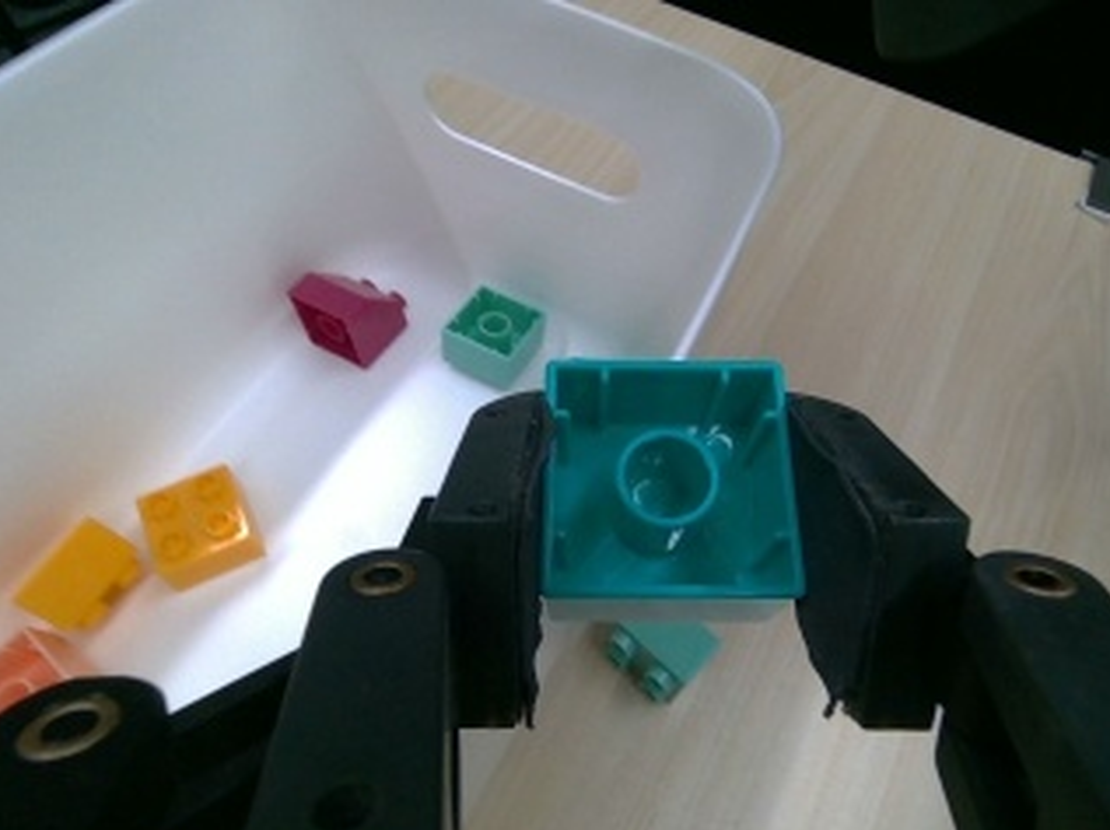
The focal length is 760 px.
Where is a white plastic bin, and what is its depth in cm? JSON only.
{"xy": [204, 152], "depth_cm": 24.9}
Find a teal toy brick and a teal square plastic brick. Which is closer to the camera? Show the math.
Teal toy brick: pixel (663, 653), depth ≈ 24.3 cm
Teal square plastic brick: pixel (491, 330), depth ≈ 32.0 cm
Compare the depths: 24.3 < 32.0
Answer: teal toy brick
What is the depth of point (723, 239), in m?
0.23
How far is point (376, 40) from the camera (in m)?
0.26
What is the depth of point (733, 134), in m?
0.21
